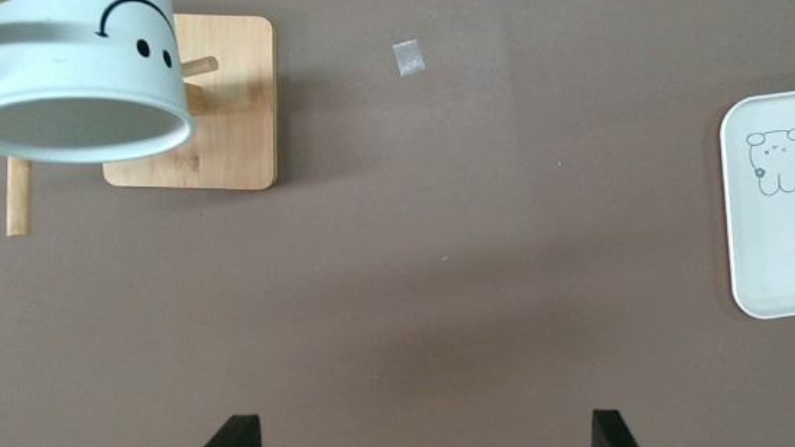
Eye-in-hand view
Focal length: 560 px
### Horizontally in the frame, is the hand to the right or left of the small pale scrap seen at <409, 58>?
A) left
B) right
B)

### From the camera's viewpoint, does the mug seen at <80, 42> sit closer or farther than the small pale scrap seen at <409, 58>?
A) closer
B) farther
A)

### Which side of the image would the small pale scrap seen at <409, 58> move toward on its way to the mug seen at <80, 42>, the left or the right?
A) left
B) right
A)

